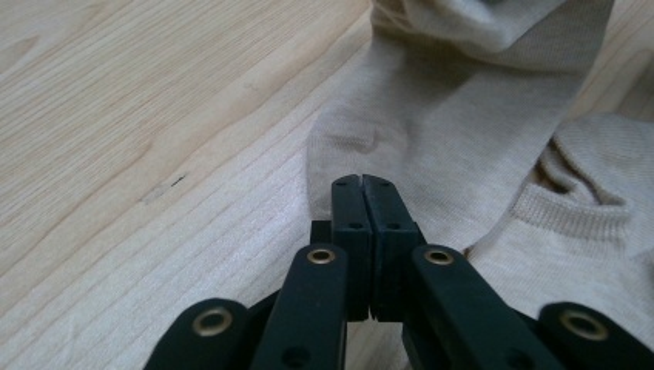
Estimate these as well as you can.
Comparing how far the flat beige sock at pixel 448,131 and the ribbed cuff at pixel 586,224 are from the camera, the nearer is the ribbed cuff.
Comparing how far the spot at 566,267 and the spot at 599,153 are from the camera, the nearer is the spot at 566,267.
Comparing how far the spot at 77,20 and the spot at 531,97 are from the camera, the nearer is the spot at 531,97.
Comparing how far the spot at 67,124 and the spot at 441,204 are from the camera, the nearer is the spot at 441,204.
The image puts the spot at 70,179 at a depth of 12.4cm.
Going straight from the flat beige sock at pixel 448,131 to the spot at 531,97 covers 3.8cm.
